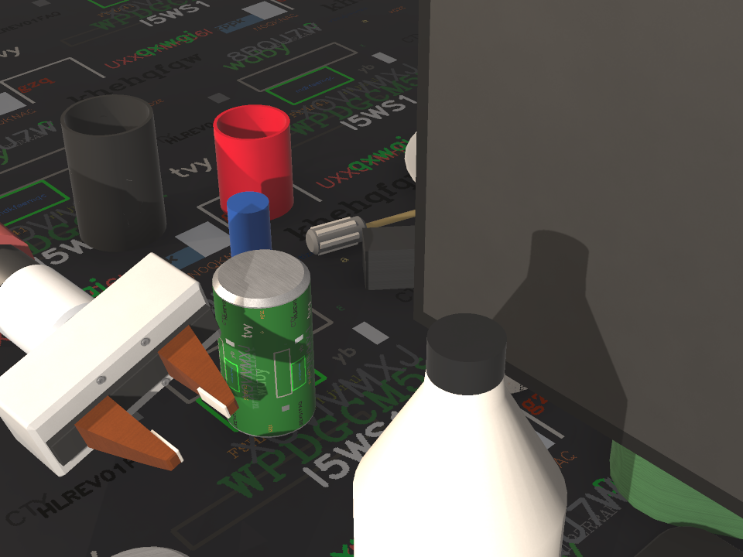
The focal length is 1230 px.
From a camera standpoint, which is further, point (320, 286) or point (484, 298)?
point (320, 286)

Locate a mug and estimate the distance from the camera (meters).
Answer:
(114, 172), 1.025 meters

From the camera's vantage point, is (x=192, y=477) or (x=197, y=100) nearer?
(x=192, y=477)

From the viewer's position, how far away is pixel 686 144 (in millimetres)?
563

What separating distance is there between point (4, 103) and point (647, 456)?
87.7 centimetres

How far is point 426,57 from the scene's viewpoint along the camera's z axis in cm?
66.9

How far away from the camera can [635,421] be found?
66.4cm

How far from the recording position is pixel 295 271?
0.829 metres

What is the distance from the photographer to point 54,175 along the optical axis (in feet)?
3.865

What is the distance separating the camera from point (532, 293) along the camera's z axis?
0.683 m

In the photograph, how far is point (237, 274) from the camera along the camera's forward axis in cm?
82.7

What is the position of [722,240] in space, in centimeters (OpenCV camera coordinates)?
(16.3, -1.7, 57.1)

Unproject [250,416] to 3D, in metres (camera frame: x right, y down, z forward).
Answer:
(-0.084, 0.096, 0.860)

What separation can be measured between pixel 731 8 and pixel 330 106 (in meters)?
0.801

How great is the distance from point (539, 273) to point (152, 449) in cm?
23.4

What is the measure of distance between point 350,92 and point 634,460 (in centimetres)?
63.7

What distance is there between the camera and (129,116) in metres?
1.074

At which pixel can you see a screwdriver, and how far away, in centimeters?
(344, 232), 105.8 centimeters
